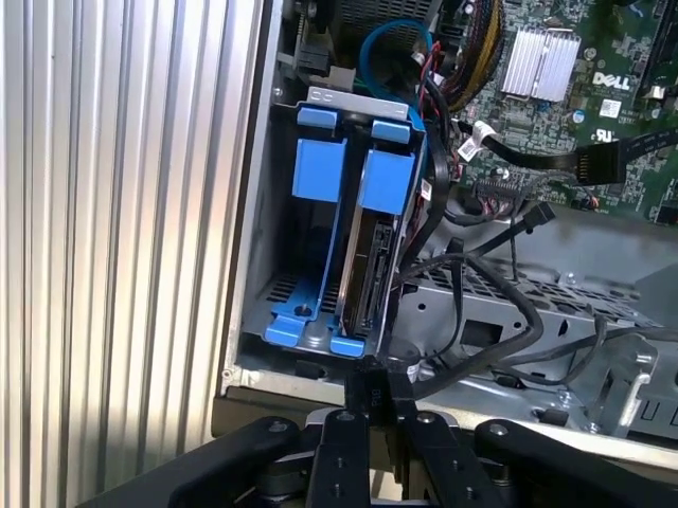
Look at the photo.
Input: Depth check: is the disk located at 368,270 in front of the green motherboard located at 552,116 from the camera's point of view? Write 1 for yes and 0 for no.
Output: 1
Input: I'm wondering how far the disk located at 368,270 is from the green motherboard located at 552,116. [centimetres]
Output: Approx. 20.7 centimetres
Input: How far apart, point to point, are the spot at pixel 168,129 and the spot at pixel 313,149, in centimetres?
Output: Approx. 20.8 centimetres
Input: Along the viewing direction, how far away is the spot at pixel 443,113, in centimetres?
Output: Approx. 23.5 centimetres
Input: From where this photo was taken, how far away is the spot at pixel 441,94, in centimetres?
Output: Approx. 23.0 centimetres
